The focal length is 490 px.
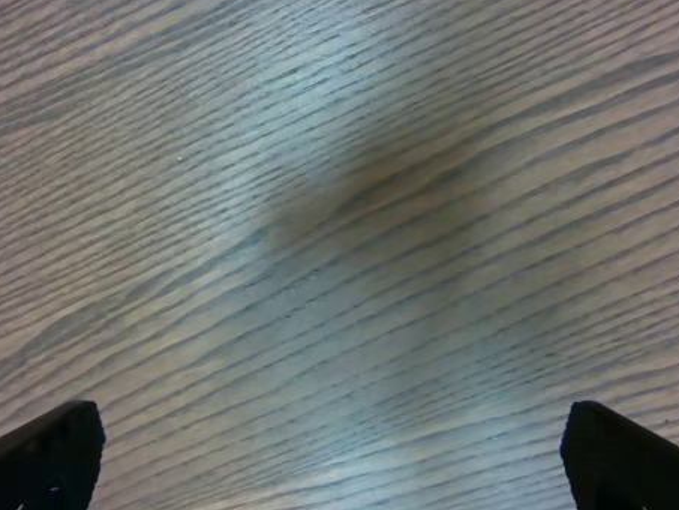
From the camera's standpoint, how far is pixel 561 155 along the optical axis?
198 mm

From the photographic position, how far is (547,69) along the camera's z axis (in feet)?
0.622

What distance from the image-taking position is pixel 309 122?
7.84 inches

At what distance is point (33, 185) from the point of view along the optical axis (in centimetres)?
21.2

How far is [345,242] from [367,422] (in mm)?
89

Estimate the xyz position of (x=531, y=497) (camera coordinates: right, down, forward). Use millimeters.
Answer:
(94, 119, 240)

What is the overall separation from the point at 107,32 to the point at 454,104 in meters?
0.144

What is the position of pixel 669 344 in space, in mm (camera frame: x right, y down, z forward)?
(145, 39, 216)

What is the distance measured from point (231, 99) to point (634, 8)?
6.23 inches

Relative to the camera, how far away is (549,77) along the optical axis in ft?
0.625

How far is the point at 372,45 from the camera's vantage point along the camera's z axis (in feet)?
0.625

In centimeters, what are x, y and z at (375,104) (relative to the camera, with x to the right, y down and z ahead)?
(1.4, -6.1, 19.6)

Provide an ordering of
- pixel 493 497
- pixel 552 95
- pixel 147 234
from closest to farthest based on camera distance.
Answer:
1. pixel 552 95
2. pixel 147 234
3. pixel 493 497

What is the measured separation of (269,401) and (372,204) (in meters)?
0.107

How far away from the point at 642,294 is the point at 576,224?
0.044 meters

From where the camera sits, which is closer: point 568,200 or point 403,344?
point 568,200

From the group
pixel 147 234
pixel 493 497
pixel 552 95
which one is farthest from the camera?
pixel 493 497

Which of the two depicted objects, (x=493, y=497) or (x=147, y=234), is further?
(x=493, y=497)

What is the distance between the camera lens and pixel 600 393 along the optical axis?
0.735ft

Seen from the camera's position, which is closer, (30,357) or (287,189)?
(287,189)

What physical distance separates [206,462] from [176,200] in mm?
134

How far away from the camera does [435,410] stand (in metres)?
0.230

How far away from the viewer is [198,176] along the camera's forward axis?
0.207 m
